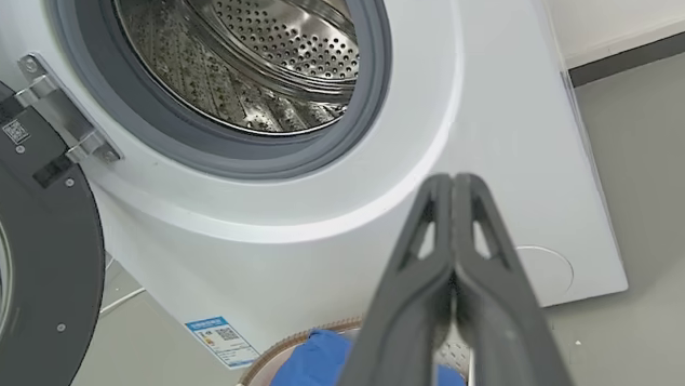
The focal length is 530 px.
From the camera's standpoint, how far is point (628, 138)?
2.822 feet

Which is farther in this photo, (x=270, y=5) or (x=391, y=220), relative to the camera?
(x=270, y=5)

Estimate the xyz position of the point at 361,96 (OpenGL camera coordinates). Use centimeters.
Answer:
(1.8, 9.8, -54.0)

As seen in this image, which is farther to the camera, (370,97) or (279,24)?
(279,24)

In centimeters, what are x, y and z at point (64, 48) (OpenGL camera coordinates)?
(-28.1, 15.0, -59.6)

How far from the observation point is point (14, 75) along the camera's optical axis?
626mm

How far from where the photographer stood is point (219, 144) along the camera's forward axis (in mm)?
666

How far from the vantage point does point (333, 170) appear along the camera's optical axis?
1.994 ft

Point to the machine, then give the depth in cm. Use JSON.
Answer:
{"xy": [493, 134], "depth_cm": 51.0}

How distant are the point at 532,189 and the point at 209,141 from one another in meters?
0.379

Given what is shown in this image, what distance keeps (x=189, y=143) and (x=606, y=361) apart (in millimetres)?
545

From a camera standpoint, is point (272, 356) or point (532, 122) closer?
point (532, 122)

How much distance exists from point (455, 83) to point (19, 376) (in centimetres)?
51.7

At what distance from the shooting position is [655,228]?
27.19 inches

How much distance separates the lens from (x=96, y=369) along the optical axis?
1.156m

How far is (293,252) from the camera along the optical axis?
679mm

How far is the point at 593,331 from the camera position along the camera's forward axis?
0.631 metres

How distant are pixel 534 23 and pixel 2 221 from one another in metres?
0.535
